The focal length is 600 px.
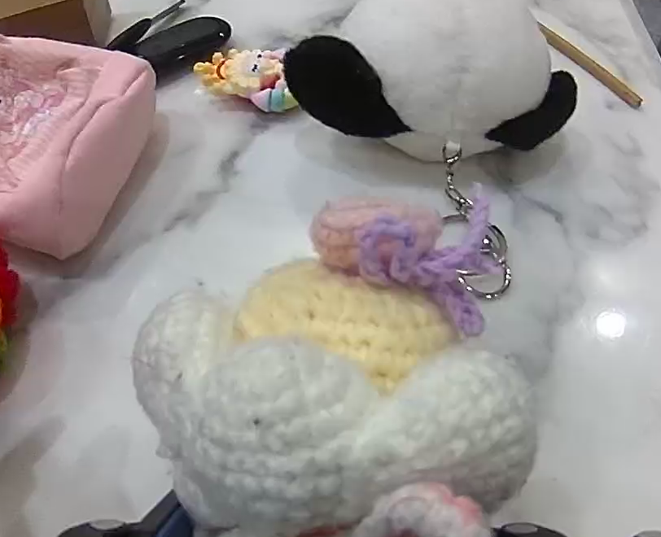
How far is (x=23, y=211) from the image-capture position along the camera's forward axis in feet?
0.611

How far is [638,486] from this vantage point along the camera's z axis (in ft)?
0.545

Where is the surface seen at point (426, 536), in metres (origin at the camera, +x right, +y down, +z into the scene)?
(0.013, 0.034, 0.072)

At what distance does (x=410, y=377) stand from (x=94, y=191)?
0.511 feet

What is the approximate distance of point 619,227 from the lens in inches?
8.97

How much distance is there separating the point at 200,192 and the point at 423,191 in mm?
86

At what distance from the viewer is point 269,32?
300 mm

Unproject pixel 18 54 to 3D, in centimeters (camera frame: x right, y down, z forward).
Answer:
(-12.2, -8.9, 21.0)

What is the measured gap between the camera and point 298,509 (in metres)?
0.085

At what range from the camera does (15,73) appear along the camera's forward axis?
0.212 meters

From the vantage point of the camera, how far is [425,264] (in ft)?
0.354

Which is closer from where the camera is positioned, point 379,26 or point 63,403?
point 63,403

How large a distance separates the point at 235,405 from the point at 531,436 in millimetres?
47

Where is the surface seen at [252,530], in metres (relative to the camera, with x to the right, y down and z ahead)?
(-0.013, 0.042, 0.092)

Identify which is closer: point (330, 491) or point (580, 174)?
point (330, 491)

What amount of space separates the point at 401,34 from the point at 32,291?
0.159m

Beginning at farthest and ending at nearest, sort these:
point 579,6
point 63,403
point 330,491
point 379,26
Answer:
1. point 579,6
2. point 379,26
3. point 63,403
4. point 330,491

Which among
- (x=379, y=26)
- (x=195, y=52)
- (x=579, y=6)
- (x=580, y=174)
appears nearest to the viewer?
(x=379, y=26)

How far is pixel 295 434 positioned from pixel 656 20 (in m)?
1.387

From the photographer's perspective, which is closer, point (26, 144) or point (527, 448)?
point (527, 448)

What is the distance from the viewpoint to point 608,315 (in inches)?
8.00

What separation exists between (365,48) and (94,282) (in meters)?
0.125

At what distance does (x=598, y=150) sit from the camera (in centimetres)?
25.4
